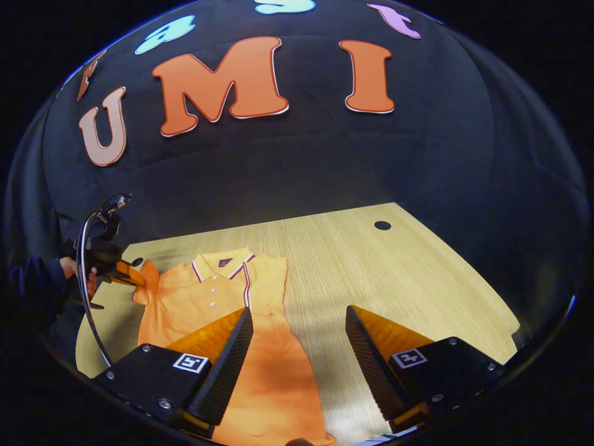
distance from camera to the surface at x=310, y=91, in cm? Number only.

38.9

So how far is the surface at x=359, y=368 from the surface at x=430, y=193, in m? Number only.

0.711

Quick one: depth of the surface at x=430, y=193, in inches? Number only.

25.1

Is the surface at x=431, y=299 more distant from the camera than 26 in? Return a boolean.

false

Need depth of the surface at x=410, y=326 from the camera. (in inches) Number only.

10.1

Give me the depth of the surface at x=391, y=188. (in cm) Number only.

60.8

